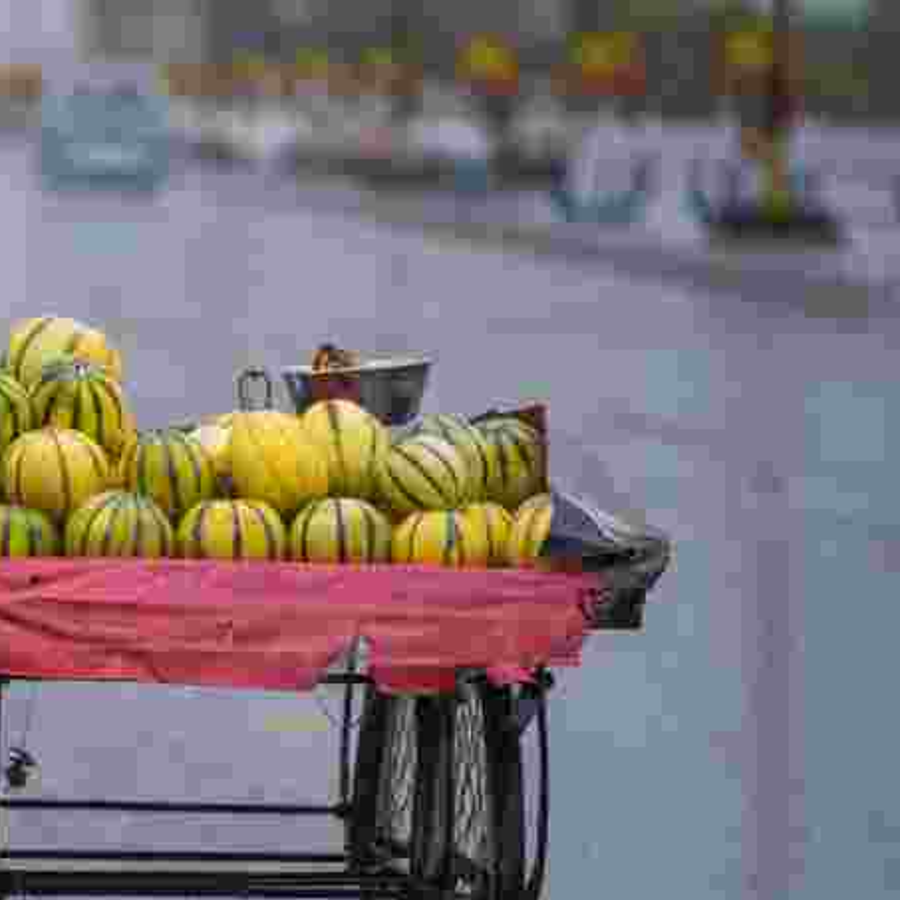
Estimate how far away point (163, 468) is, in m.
13.281
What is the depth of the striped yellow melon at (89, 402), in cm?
1370.3
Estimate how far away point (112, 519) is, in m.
12.883
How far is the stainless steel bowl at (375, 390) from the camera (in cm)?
1415.6
